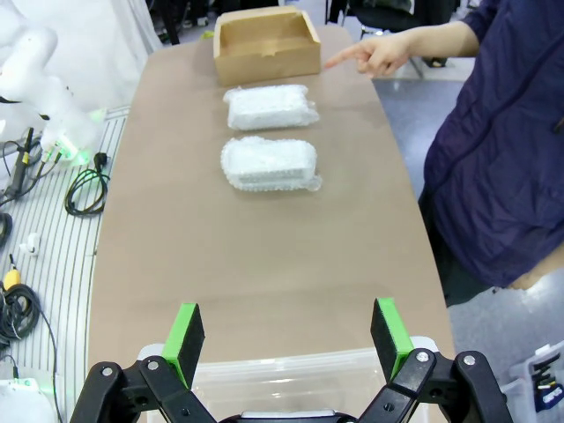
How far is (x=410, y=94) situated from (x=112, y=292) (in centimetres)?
212.1

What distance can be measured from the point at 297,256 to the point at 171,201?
258 mm

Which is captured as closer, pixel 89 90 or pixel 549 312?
pixel 549 312

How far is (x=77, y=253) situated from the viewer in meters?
0.687

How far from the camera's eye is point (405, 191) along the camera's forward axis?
1.815 ft

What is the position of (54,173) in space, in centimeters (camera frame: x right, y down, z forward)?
(-72.1, -14.1, 82.6)

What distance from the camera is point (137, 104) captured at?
0.725 meters

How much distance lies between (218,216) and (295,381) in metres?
0.302

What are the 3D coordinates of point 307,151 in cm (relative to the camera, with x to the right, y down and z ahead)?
(4.1, -10.7, 50.8)

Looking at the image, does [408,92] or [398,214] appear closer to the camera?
[398,214]

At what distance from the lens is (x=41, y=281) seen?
655mm

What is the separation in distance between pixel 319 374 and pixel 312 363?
3.17 inches

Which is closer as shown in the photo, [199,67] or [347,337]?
[347,337]

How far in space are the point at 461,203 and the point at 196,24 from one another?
9.544 ft

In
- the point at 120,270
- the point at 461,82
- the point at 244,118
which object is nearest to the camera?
the point at 120,270

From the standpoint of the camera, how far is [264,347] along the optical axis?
1.455ft

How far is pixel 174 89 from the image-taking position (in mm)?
737

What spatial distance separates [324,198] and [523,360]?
4.765 ft

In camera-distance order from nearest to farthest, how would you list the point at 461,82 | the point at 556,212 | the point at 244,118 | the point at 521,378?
the point at 556,212
the point at 244,118
the point at 521,378
the point at 461,82

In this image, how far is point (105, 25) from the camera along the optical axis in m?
1.400

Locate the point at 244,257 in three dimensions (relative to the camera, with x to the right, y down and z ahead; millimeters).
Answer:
(-62, 64, 514)

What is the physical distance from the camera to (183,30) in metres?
2.513

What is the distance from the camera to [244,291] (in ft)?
1.599
